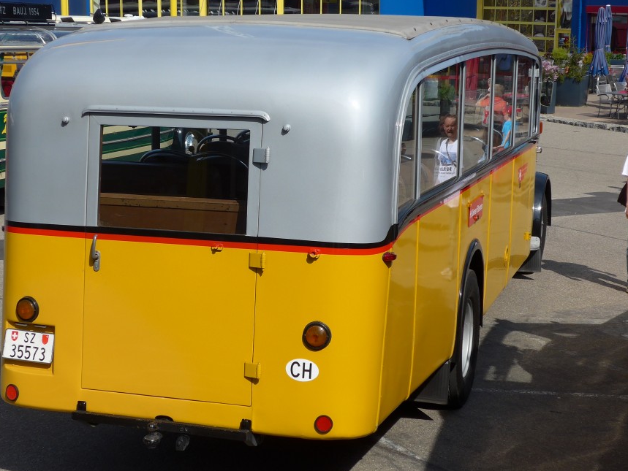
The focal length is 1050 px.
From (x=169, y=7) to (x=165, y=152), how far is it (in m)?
34.2

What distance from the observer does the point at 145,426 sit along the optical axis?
5578mm

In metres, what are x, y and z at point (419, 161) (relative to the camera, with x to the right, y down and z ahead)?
(0.60, -0.42, 6.00)

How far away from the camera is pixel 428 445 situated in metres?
6.70

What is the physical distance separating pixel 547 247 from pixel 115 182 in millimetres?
8342

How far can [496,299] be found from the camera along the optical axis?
10.4m

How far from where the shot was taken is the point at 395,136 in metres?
5.40

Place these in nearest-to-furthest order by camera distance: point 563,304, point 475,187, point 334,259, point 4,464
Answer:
point 334,259 < point 4,464 < point 475,187 < point 563,304

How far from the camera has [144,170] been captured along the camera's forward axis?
18.3 feet

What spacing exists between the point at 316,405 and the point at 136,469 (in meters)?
1.54

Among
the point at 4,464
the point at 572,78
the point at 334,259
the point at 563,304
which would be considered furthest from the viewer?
the point at 572,78

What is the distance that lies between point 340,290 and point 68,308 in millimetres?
1509

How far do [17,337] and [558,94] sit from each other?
1022 inches

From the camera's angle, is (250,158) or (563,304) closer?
(250,158)

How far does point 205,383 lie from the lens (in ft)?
18.0

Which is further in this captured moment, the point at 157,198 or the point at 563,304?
the point at 563,304

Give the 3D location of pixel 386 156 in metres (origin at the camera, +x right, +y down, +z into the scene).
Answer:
(0.36, -0.40, 5.29)

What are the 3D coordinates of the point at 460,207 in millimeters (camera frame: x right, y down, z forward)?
(973, -184, 7005)

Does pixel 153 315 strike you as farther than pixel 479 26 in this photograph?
No

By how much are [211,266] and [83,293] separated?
0.75 metres

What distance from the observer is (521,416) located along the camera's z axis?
7262 millimetres

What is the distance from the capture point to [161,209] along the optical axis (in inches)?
217

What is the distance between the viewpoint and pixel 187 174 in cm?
561
